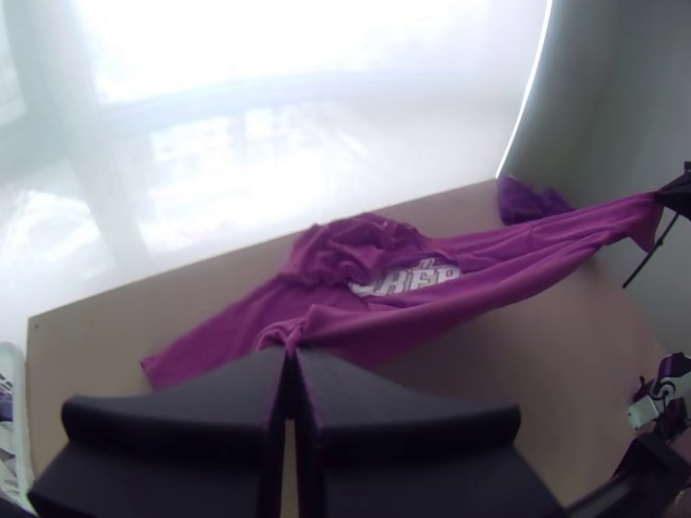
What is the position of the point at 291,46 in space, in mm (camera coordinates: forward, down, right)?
(523, -399, -85)

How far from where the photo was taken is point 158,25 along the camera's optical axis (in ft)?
1.21

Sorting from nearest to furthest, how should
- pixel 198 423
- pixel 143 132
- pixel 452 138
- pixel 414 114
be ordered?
pixel 198 423 → pixel 143 132 → pixel 414 114 → pixel 452 138

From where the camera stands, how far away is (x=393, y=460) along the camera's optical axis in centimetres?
4.0

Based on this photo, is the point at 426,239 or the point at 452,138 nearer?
the point at 426,239

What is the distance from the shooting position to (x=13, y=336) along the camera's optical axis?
0.55 meters

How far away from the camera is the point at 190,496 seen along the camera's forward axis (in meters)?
0.03

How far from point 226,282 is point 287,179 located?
33.8cm

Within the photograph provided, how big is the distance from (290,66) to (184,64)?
201mm

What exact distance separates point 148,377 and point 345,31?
0.70m

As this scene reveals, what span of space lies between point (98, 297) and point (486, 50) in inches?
43.44

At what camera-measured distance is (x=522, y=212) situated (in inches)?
26.56

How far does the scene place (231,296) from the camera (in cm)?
47.9

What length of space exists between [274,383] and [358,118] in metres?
0.75

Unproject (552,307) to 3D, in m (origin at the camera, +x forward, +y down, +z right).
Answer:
(0.557, 0.090, 0.413)

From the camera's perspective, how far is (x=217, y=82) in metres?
0.50

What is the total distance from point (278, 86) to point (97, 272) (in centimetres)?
58.7

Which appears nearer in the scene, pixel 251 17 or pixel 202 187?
pixel 251 17

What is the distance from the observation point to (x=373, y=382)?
67 mm

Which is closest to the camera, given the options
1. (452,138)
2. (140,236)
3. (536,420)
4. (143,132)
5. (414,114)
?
(536,420)

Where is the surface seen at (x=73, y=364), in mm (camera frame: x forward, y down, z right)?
(346, 157, -392)

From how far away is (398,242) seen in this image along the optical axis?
57.1cm
